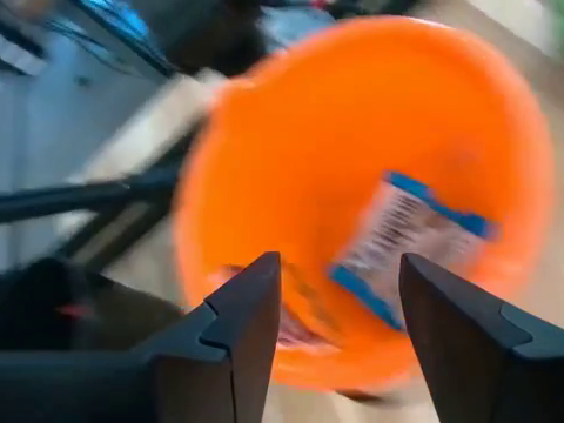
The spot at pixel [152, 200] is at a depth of 39 centimetres.
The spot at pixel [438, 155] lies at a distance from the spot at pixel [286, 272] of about 12 centimetres.
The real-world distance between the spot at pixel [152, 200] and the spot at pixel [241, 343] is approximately 35 centimetres.
